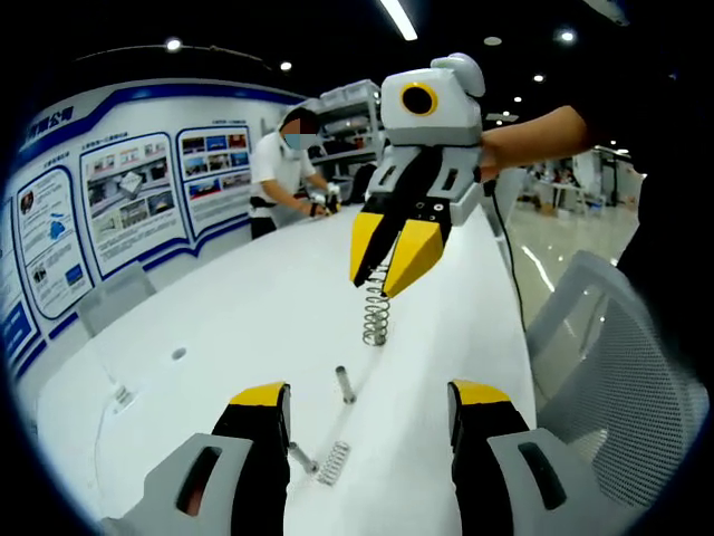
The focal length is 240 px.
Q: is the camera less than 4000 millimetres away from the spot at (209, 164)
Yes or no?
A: yes
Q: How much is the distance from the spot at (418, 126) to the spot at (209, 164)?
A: roughly 2535 millimetres
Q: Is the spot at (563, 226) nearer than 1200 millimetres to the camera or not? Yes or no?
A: no
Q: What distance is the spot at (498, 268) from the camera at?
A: roughly 528 millimetres
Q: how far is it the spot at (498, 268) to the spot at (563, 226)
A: roughly 4147 millimetres
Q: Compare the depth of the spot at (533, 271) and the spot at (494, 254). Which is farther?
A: the spot at (533, 271)
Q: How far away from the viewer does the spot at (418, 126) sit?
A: roughly 154 millimetres
